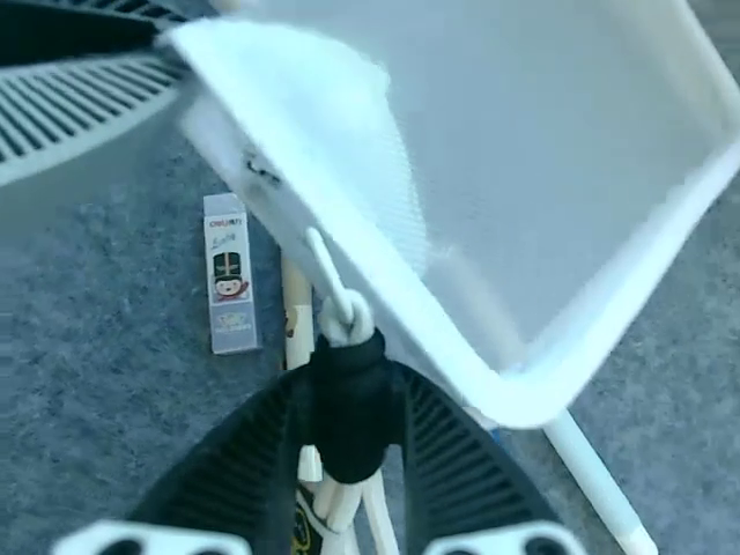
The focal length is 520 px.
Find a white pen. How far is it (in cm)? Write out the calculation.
Pixel: (591, 476)
Opposite edges: (587, 498), (614, 480)
Span in pixels = sqrt((614 - 587)^2 + (498 - 480)^2) = 32 px
True span ≈ 1.2 cm
Depth = focal length * true span / span in pixels = 520 * 1.2 / 32 = 19.5 cm
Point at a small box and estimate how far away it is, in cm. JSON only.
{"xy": [230, 289], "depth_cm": 19.7}
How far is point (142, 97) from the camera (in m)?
0.115
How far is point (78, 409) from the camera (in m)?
0.188
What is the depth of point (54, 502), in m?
0.181
